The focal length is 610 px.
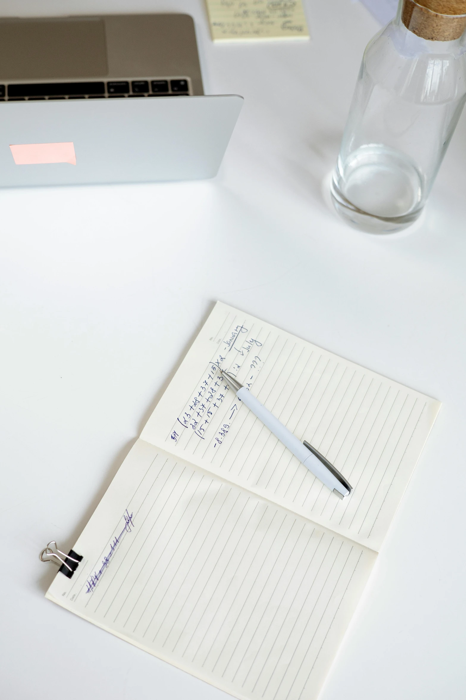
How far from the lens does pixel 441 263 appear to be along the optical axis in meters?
0.77

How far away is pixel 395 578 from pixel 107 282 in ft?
1.46

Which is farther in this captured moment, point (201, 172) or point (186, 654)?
point (201, 172)

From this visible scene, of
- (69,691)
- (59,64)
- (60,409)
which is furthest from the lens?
(59,64)

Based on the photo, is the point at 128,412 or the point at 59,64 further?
the point at 59,64

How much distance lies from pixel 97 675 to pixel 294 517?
0.74 ft

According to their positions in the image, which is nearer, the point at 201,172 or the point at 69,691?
the point at 69,691

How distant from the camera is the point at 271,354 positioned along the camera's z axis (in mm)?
685

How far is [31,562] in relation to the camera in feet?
1.87

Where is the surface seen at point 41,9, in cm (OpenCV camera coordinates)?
(-28, -49, 88)

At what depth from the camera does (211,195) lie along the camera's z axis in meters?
0.79

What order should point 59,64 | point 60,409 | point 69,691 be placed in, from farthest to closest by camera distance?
point 59,64, point 60,409, point 69,691

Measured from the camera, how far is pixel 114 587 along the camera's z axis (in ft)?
1.85

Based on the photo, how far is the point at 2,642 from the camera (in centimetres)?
54

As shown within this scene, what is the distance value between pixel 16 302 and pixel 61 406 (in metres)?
0.14

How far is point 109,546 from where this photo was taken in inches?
22.7

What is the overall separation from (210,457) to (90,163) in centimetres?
38

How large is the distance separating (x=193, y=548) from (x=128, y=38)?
2.16 feet

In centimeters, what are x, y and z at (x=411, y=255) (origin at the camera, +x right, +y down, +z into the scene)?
(23, -12, 77)

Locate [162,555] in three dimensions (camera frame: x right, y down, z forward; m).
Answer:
(-0.07, 0.19, 0.58)

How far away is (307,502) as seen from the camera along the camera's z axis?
61 cm

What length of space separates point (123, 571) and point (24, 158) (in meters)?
0.47

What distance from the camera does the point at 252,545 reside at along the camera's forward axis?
1.92 ft
